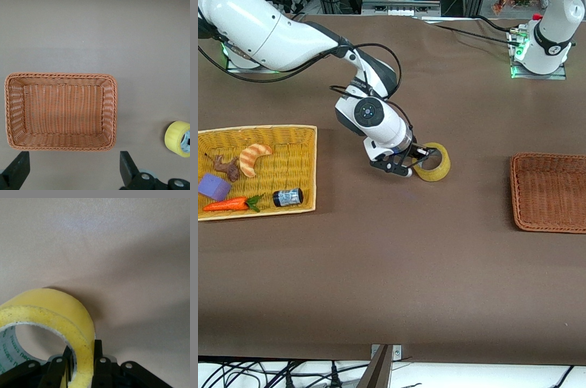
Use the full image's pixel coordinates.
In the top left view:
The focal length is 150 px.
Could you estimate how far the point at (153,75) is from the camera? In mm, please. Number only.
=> 540
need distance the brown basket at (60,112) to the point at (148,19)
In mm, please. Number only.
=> 427
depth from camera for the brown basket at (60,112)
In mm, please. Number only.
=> 520
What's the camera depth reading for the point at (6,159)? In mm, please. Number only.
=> 521
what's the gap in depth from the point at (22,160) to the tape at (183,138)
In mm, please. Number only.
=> 405
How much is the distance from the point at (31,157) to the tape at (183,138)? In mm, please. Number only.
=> 531
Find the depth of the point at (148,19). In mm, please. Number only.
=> 522
